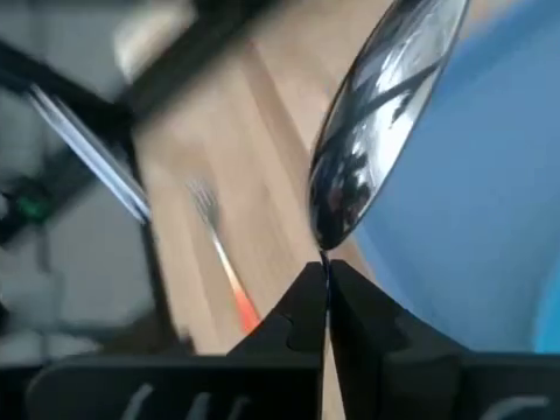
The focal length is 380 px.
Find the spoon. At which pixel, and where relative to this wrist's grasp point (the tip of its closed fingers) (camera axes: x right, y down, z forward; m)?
(369, 128), offset (0.009, -0.038, -0.022)

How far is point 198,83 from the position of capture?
0.448m

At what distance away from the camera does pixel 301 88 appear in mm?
355

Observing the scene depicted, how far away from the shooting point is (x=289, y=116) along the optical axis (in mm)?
354

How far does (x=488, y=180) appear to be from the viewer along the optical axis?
0.242 m

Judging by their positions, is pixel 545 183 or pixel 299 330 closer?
pixel 299 330

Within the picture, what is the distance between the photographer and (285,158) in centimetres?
34.3

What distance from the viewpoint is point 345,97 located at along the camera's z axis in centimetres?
9.0

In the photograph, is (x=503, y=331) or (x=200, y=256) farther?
(x=200, y=256)

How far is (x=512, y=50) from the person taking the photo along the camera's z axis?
25.4 cm

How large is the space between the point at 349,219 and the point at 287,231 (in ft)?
0.757

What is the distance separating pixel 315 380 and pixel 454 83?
0.288m

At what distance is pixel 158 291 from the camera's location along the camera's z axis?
1.277ft

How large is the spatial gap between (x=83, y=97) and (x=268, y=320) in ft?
1.368

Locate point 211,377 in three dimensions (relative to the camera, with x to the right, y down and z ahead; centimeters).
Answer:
(-0.6, 1.6, 3.5)

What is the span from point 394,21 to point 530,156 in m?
0.196

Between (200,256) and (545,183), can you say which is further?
(200,256)

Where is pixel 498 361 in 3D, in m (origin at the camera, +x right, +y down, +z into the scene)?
(0.020, 0.014, 0.034)
